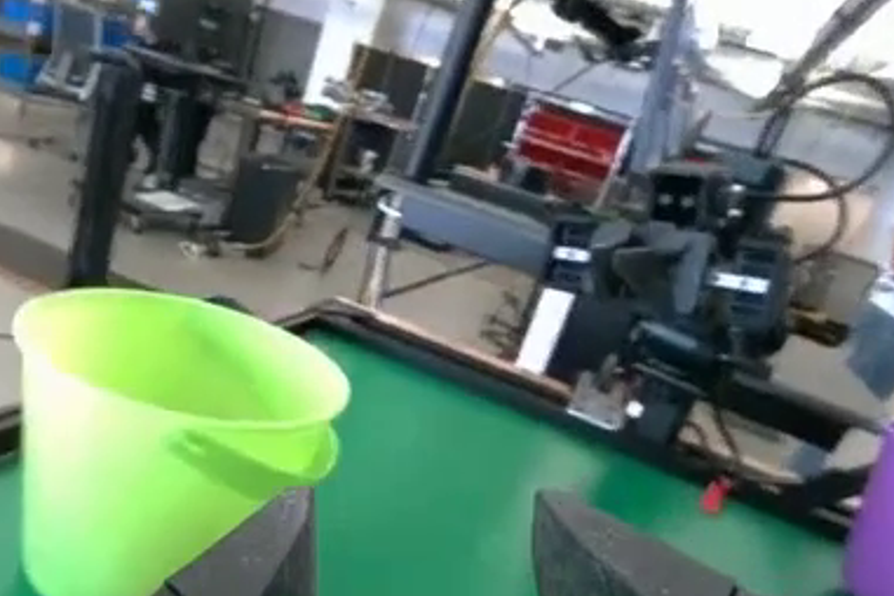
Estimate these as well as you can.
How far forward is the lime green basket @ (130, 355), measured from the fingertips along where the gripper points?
28.0 centimeters
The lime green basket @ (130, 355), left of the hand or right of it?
Left
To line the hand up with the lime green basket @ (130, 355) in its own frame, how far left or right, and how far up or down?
13.0 centimeters left, then 6.2 centimeters down
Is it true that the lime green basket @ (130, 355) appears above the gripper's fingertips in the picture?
Yes
